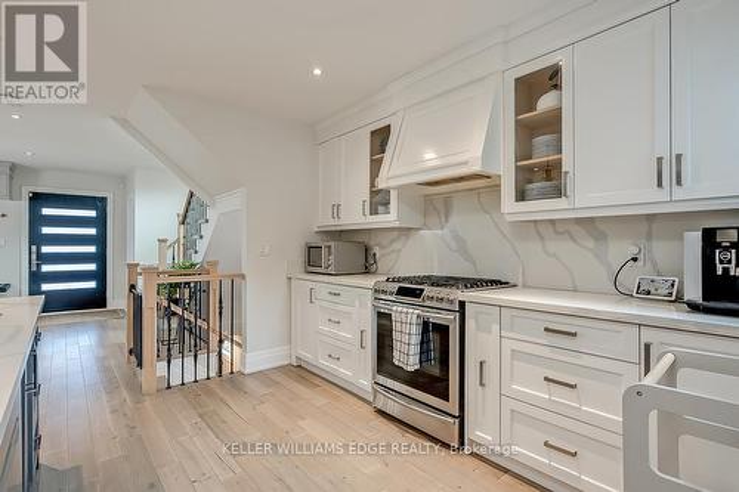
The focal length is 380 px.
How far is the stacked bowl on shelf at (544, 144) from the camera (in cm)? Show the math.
Opposite edges: (531, 146), (560, 146)
Real size ≈ 16.9 cm
Apparent size = 560 - 531 = 29 px
Distance = focal length × real size / apparent size = 380 × 16.9 / 29 = 221.4 cm
